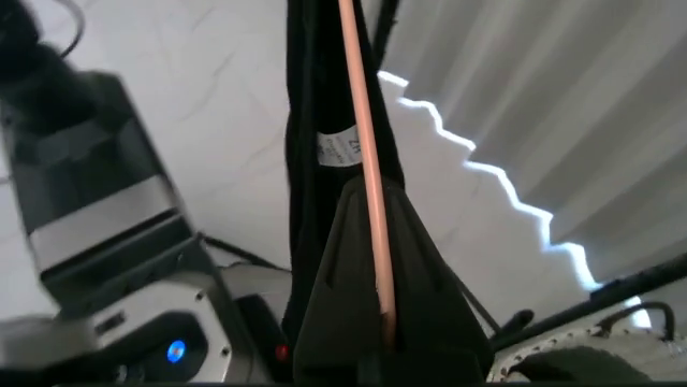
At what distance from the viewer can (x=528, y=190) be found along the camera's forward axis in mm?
1328

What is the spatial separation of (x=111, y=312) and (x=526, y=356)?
1.982 ft

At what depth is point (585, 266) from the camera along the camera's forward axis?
1.20 meters

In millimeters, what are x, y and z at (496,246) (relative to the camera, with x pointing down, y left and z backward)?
(189, -539, -1193)

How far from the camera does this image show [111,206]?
0.38m

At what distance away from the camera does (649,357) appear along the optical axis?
661 millimetres

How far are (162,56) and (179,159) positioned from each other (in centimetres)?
55.0

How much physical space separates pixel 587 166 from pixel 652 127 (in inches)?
8.42

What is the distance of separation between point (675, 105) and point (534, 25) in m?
0.44

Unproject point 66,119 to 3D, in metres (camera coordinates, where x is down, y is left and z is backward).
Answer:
(-0.085, 0.324, -0.405)

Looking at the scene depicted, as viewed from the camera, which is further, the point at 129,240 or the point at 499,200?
the point at 499,200

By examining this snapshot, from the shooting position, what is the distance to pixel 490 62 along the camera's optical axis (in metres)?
1.24

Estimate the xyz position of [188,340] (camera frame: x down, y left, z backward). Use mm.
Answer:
(146, 150, -339)

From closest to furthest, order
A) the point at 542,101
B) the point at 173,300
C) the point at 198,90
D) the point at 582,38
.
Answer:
1. the point at 173,300
2. the point at 582,38
3. the point at 542,101
4. the point at 198,90

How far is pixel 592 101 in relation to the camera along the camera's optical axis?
40.27 inches

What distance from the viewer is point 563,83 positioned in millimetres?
1071

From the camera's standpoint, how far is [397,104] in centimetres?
149.9

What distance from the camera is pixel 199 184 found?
1139 mm

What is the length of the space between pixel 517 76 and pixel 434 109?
40.1cm

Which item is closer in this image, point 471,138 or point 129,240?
point 129,240

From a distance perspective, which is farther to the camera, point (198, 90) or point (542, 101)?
point (198, 90)

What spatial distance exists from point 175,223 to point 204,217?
0.73 meters

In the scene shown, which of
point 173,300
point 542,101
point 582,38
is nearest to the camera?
point 173,300
